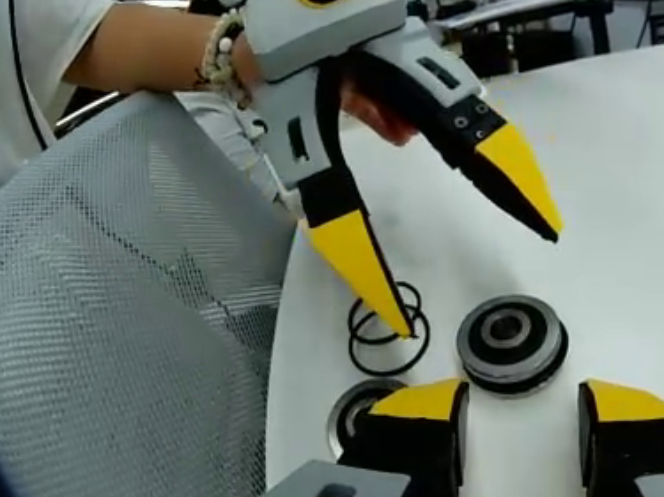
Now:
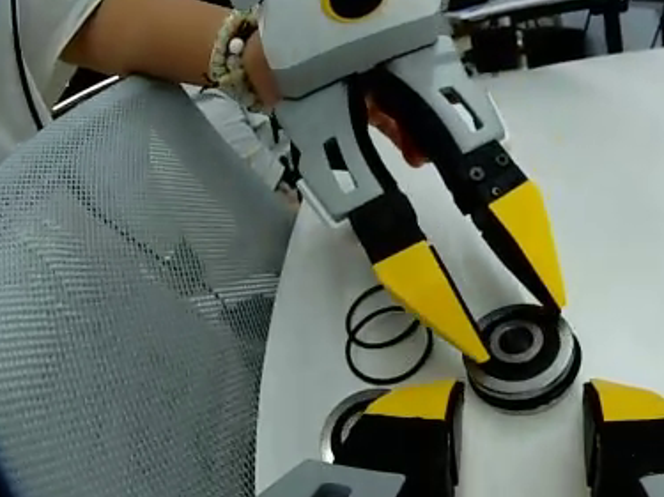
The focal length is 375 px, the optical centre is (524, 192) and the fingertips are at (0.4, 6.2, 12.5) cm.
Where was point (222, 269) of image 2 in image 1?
[225, 278]
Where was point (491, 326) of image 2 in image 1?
[482, 315]
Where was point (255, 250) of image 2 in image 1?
[257, 259]
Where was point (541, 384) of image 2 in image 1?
[528, 367]
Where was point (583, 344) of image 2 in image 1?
[570, 330]
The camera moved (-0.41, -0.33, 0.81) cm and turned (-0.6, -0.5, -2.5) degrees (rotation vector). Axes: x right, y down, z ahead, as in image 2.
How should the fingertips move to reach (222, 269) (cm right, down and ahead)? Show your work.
Match in image 1: (225, 278)
Lens distortion: too large to triangulate
Depth ≈ 18.3 cm
Right of the camera ≈ -19.8 cm
Down from the camera ≈ 5.0 cm
Offset = (right, down, depth) - fingertips = (-19.8, 5.0, 18.3) - (0.4, 6.2, 12.5) = (-20.2, -1.2, 5.8) cm
Between the fingers? no
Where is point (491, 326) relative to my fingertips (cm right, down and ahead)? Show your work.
Match in image 1: (482, 315)
Lens distortion: small
Corrected for the turn = (482, 315) rotated by (0.6, 0.5, 2.5) degrees = (480, 309)
Parallax in y = 309 - 326 = -17 px
Pixels from centre = 309 - 192 = 117 px
Depth = (focal length * move down - pixels from centre * move ahead) / parallax = (375 * (-0.33) - 117 * 0.81) / (-17) = (-123.75 - 94.77) / (-17) = -218.52 / (-17) = 12.9 cm
Right of the camera ≈ -1.2 cm
Down from the camera ≈ 4.8 cm
Offset = (right, down, depth) - fingertips = (-1.2, 4.8, 12.9) - (0.4, 6.2, 12.5) = (-1.6, -1.4, 0.4) cm
Between the fingers? maybe
